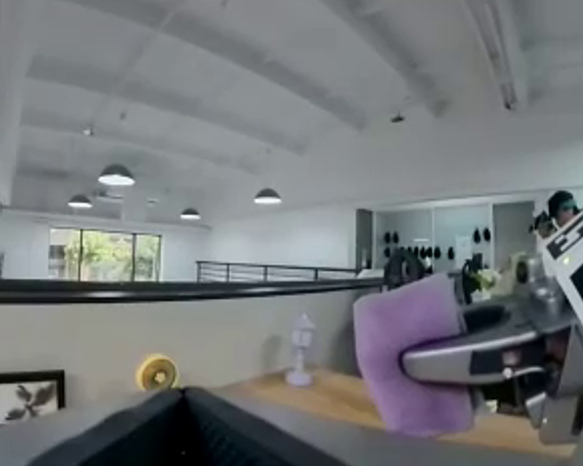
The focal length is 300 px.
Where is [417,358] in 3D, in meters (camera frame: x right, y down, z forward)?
(0.103, 0.096, 0.239)

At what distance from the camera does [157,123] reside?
439.3 centimetres

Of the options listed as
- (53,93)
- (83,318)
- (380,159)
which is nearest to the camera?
(83,318)

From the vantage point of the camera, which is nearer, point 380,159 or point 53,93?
point 53,93

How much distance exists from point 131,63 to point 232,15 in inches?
53.96

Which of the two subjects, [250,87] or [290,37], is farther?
[250,87]

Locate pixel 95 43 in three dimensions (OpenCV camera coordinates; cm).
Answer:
(-200.7, -221.3, 257.1)

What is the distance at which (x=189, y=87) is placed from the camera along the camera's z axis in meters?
3.751

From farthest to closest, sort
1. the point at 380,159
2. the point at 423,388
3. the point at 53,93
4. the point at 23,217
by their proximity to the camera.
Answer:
1. the point at 380,159
2. the point at 23,217
3. the point at 53,93
4. the point at 423,388

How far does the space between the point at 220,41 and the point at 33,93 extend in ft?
8.773

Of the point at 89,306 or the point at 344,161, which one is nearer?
the point at 89,306

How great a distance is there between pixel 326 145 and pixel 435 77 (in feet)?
7.426

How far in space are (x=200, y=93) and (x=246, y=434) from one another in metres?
4.531

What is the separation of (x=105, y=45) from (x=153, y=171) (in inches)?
115.13

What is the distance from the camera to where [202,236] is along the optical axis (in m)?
5.673

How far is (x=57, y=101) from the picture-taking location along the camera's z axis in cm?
321.0

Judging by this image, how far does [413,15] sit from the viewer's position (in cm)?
284.3

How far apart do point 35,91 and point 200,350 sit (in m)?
4.425

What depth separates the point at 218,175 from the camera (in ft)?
19.483

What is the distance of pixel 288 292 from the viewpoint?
936mm

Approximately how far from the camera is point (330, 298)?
3.670 feet

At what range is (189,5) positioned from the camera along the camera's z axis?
2483 mm

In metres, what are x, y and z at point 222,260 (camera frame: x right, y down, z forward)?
(-1.312, 0.530, 5.775)
